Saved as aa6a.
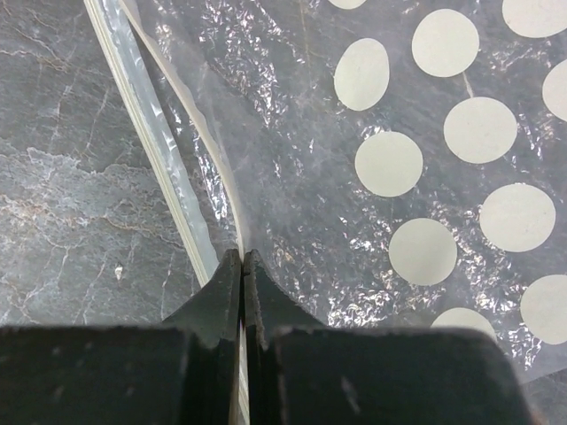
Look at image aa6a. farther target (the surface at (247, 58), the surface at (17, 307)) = surface at (247, 58)
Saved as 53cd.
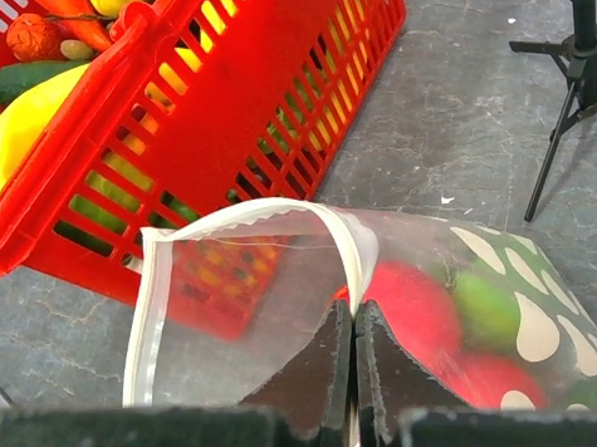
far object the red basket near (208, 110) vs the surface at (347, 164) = surface at (347, 164)
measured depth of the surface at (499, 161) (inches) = 17.0
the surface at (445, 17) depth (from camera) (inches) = 21.6
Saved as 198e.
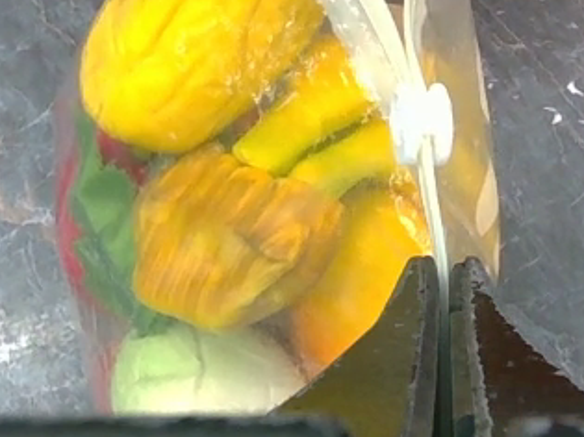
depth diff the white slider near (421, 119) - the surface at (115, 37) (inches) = -2.4
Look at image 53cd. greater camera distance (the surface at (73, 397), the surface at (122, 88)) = surface at (73, 397)
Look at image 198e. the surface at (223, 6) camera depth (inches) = 7.5
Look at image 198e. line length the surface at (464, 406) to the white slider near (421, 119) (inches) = 2.9
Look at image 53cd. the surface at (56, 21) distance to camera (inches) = 18.5
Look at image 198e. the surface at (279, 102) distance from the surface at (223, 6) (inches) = 1.0
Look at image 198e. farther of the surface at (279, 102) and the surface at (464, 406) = surface at (279, 102)
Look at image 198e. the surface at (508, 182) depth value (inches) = 16.3
